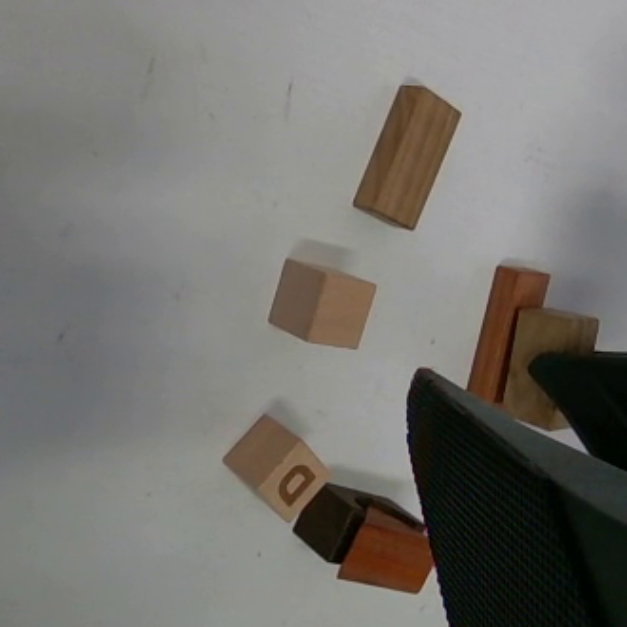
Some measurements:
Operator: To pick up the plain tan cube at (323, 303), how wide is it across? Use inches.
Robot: 1.6 inches.
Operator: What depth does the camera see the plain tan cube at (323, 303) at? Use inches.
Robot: 12.2 inches.
